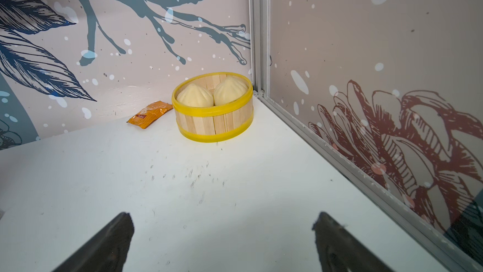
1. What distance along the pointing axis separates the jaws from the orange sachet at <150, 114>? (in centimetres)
32 cm
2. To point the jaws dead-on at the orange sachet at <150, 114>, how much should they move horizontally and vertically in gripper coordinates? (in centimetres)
left: 16 cm / down: 10 cm
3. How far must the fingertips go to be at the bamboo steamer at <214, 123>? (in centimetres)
23 cm
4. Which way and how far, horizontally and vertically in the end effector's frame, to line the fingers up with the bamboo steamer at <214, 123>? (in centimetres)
left: 1 cm / down: 7 cm
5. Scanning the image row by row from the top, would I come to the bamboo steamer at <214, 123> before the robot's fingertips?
yes
